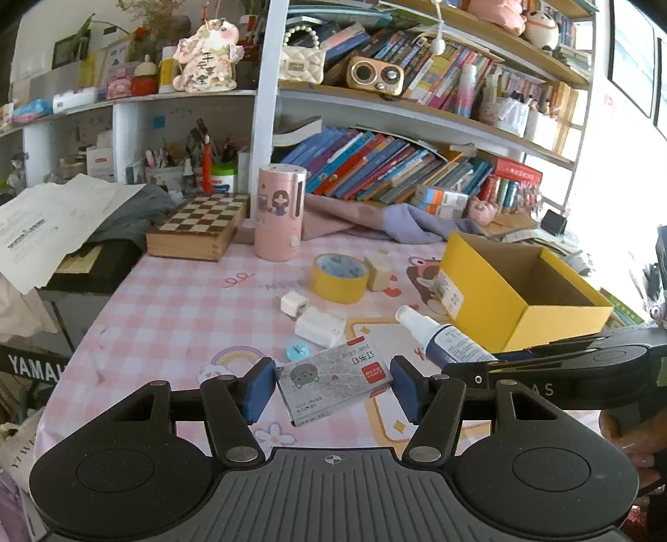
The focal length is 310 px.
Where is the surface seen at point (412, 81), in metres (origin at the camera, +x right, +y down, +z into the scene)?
(0.197, -0.531, 0.655)

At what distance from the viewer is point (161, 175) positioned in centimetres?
74.2

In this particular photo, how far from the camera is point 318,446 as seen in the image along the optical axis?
26.7 cm

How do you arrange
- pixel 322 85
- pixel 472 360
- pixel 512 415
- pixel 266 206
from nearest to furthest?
pixel 512 415, pixel 472 360, pixel 266 206, pixel 322 85

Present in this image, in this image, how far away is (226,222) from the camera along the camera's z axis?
22.10 inches

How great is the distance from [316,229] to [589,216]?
1423 millimetres

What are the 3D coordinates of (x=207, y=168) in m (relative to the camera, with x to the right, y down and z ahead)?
(-0.304, -0.284, 0.657)

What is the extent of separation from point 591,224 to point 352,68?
4.557ft

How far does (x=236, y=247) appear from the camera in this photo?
22.71 inches

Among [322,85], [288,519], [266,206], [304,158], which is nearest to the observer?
[288,519]

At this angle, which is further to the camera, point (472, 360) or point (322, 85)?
point (322, 85)

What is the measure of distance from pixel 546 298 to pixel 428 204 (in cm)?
39.2

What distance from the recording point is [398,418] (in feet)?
1.002

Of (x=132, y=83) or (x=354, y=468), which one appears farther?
(x=132, y=83)

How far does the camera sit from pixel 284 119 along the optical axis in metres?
0.845

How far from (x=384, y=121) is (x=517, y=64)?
478mm

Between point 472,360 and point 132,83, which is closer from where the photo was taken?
point 472,360

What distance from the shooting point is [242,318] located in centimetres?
40.8

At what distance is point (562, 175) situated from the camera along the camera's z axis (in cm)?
86.8

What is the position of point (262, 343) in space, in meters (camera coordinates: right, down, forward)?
(-0.090, 0.068, 0.375)

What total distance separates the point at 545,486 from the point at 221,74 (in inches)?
29.78

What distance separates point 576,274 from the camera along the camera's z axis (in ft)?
1.446

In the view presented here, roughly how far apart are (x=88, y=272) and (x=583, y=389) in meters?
0.632
